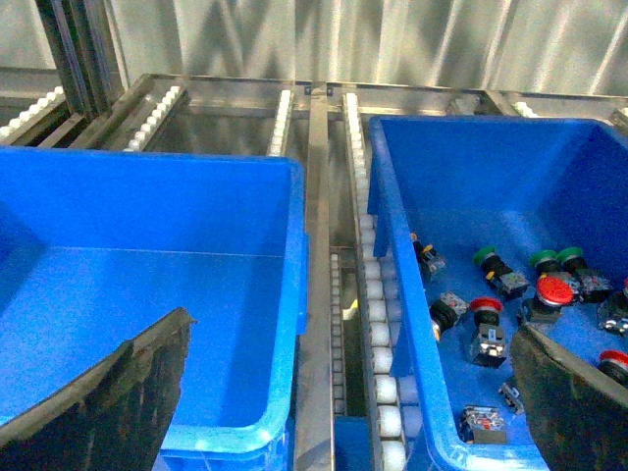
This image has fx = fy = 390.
Query: the button crate near column 412, row 325 less than 100 mm from the end effector fingertips
Answer yes or no.
Result: No.
